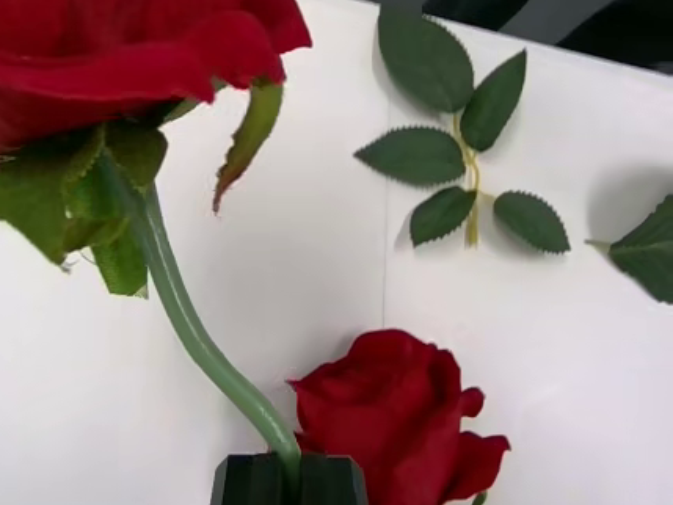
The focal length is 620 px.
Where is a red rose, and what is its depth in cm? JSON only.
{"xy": [402, 411], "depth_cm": 22.1}
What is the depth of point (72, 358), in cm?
25.1
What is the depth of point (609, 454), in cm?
30.4
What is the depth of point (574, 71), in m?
0.374
